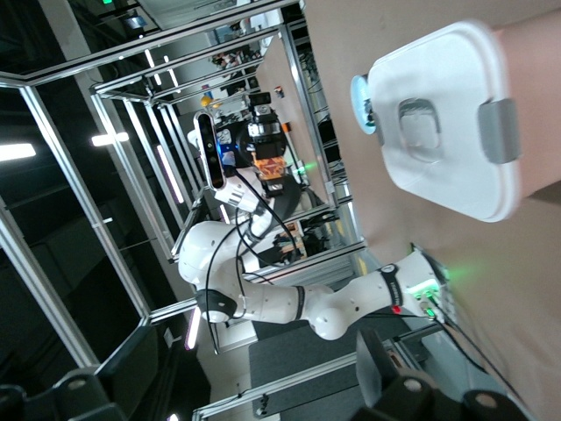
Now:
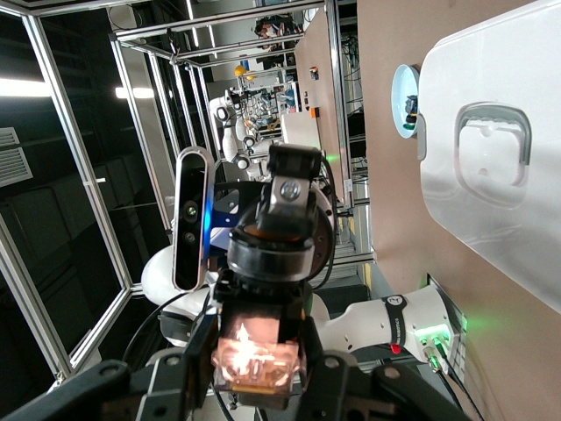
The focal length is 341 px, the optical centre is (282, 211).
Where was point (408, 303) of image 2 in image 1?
[399, 268]
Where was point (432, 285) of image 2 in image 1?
[416, 251]
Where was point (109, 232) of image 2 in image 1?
[122, 267]
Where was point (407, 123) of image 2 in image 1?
[368, 121]
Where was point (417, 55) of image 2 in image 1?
[366, 67]
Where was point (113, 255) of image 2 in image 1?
[129, 288]
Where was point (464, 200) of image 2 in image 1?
[414, 166]
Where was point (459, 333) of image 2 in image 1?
[444, 283]
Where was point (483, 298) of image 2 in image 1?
[455, 247]
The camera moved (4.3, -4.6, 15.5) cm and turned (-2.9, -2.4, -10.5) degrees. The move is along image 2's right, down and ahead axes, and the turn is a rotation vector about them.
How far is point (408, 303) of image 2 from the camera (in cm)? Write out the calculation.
Match in image 1: (399, 268)
Lens distortion: small
Corrected for the turn = (399, 268) rotated by (2.9, 2.4, 10.5) degrees = (403, 273)
Disparity in y = 273 - 303 = -30 px
Pixels from centre = 273 - 211 = 62 px
Depth = (focal length × move down - pixels from centre × move ahead) / disparity = (341 × (-4.6) - 62 × 15.5) / (-30) = (-1568.6 - 961) / (-30) = -2529.6 / (-30) = 84.3 cm
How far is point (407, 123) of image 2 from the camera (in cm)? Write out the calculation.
Match in image 1: (368, 121)
Lens distortion: small
Corrected for the turn = (368, 121) rotated by (2.9, 2.4, 10.5) degrees = (402, 120)
Disparity in x = 402 - 407 = -5 px, too small to triangulate
Estimated depth ≈ 91.3 cm
